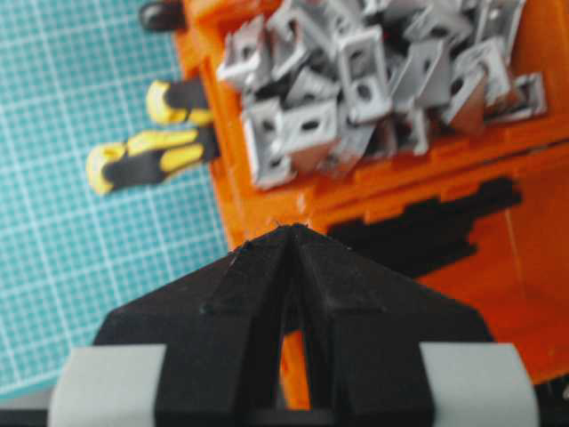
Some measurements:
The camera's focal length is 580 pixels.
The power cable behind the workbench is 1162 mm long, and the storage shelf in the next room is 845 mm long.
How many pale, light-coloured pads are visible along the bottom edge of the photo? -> Two
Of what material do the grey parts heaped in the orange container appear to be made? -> Metal
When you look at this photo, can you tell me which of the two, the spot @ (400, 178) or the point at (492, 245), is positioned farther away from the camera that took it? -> The point at (492, 245)
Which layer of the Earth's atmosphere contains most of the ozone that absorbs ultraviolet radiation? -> The stratosphere contains most of the atmosphere's ozone.
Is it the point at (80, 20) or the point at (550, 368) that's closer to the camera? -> The point at (550, 368)
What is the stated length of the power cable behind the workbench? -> 1162 mm
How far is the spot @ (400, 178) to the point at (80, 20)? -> 354 mm
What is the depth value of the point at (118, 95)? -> 498 mm
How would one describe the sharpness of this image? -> The image is somewhat soft and lacks fine detail.
